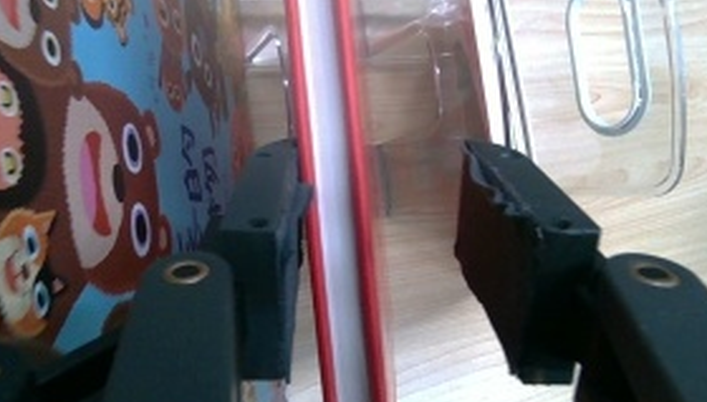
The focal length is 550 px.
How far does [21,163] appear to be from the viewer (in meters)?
0.079

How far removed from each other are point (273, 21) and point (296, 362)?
20.3cm

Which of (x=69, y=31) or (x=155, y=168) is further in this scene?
(x=155, y=168)

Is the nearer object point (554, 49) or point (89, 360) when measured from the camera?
point (89, 360)

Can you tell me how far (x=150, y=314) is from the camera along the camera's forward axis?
0.063 m

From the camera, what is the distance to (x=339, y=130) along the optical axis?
108 millimetres

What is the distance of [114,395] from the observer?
0.052 metres

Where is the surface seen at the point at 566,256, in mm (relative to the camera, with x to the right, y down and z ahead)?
(30, 8, 80)

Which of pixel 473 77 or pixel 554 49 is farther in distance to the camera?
pixel 554 49

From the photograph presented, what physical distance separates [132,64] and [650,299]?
118mm

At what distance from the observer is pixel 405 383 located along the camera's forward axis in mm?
358

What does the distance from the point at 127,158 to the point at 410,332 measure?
27.2 centimetres

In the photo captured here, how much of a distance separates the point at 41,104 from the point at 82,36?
2.4cm

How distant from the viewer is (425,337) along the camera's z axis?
0.364 meters

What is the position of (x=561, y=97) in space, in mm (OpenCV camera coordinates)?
(155, -77, 412)

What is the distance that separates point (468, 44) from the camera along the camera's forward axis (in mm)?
247

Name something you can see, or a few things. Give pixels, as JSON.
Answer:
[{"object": "clear holder", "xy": [602, 36]}]

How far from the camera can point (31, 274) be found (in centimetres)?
7.9
